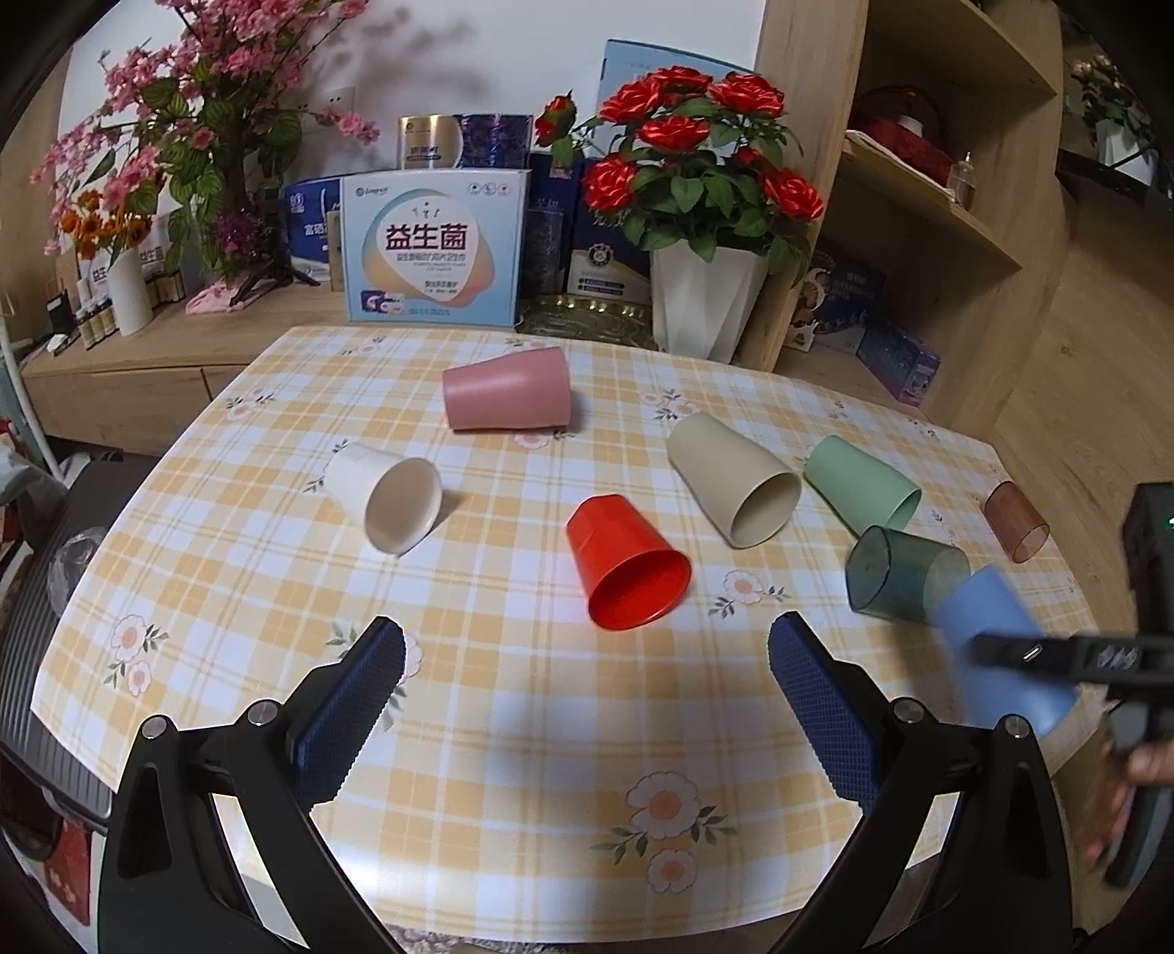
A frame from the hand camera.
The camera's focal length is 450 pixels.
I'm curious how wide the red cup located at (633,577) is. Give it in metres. about 0.054 metres
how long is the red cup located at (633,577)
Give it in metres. about 0.084 metres
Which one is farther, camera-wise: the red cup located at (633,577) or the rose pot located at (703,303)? the rose pot
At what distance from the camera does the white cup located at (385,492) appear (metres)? about 0.260 metres
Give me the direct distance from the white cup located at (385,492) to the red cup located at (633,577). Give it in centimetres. about 16.7 centimetres
